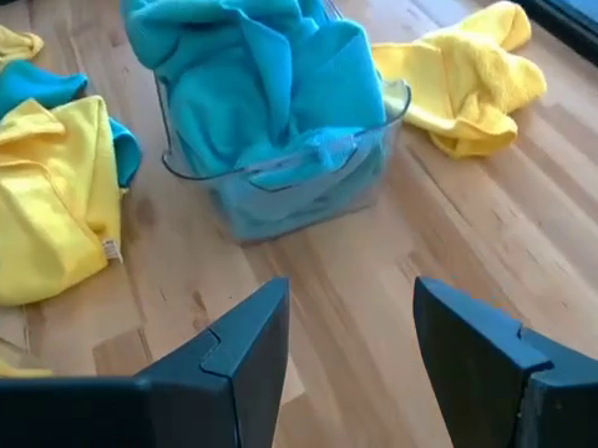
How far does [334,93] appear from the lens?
0.965 ft

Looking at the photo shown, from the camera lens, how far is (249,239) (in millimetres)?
337

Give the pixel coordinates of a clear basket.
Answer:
(285, 204)

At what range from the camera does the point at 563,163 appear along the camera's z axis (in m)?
0.351

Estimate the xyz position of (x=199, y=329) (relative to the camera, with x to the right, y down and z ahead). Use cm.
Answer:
(-7.4, 8.0, 30.9)

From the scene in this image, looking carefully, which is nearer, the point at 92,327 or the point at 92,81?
the point at 92,327

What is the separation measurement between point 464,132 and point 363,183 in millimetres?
105

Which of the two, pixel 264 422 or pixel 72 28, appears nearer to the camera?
pixel 264 422

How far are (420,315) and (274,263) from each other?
23.7 cm

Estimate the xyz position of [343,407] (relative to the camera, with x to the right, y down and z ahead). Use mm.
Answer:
(30, 123, 269)

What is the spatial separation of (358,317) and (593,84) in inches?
13.62

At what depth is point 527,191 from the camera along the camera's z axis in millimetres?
340

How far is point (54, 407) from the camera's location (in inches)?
1.41

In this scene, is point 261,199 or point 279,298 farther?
point 261,199

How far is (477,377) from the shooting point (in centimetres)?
7.1

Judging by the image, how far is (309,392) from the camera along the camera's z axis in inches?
10.90

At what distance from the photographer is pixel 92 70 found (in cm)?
48.7

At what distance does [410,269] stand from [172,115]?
0.215m
